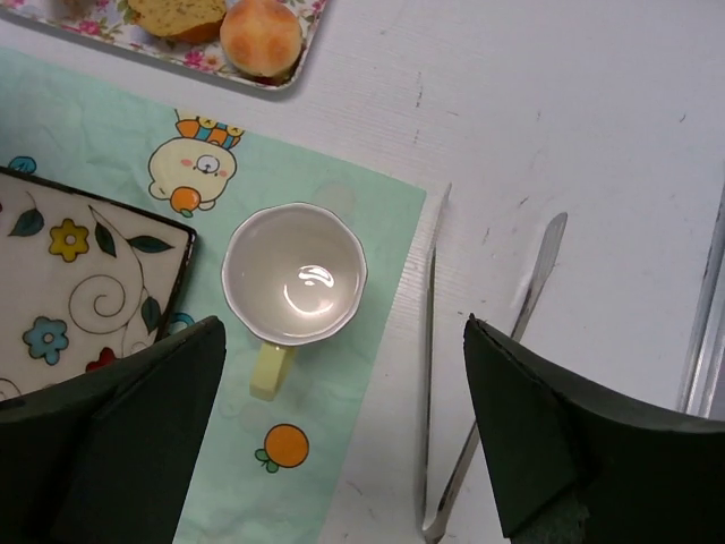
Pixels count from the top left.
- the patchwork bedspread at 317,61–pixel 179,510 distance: Not in this picture
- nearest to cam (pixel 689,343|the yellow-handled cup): The yellow-handled cup
